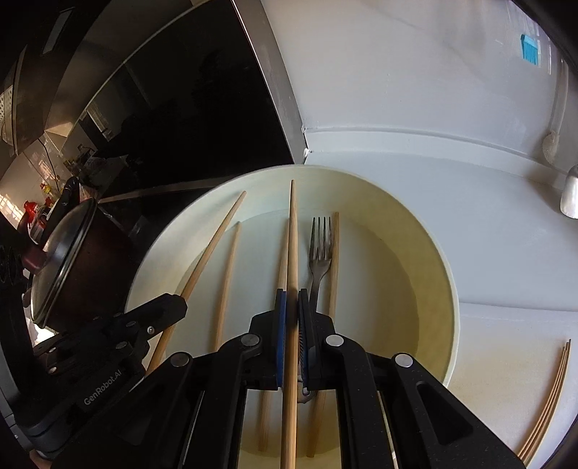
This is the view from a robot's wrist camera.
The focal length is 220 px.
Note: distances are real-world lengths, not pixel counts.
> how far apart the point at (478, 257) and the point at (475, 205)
84 mm
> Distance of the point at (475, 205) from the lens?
215 mm
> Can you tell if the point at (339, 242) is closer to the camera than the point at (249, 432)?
nope
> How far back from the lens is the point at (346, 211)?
220 mm
